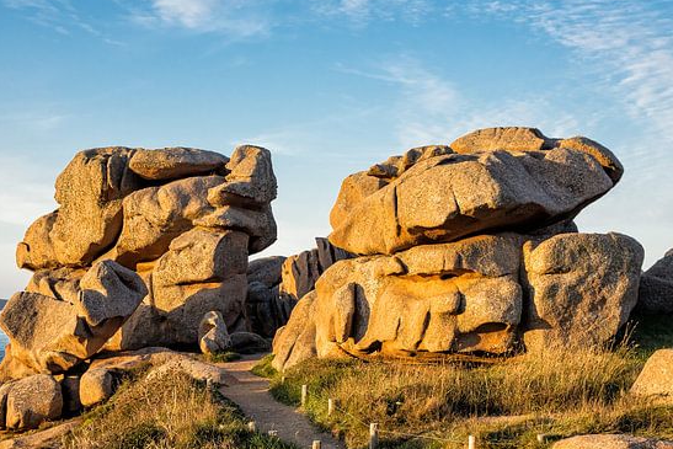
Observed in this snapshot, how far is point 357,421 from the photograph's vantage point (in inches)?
663

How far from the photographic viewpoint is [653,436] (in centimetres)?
1351

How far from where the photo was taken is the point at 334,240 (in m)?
26.6

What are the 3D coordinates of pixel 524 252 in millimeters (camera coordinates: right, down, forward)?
(5226, 789, 21912)

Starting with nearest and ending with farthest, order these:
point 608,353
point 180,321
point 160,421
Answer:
1. point 160,421
2. point 608,353
3. point 180,321

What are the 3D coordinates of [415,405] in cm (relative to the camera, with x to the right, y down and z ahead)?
(169, 389, 1692)

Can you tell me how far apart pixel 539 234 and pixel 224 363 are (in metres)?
14.0

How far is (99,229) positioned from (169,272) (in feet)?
19.3

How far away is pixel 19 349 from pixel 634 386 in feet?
73.6

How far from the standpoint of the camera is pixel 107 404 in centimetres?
2311

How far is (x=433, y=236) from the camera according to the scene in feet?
74.1

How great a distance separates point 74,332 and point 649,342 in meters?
18.8

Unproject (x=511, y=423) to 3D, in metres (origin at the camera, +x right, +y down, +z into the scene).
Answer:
(3.36, 3.84, 15.15)

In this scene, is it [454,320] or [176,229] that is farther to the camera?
[176,229]

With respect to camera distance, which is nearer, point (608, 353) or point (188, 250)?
point (608, 353)

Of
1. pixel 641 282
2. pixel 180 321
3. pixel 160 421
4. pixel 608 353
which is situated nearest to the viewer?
pixel 160 421

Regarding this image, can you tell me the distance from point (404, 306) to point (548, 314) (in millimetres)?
4041

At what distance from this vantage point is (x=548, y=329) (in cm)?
2102

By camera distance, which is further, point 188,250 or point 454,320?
point 188,250

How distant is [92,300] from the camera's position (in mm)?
28066

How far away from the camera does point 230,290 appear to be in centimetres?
3625

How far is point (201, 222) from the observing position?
36776mm

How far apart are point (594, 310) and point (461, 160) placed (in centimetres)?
570
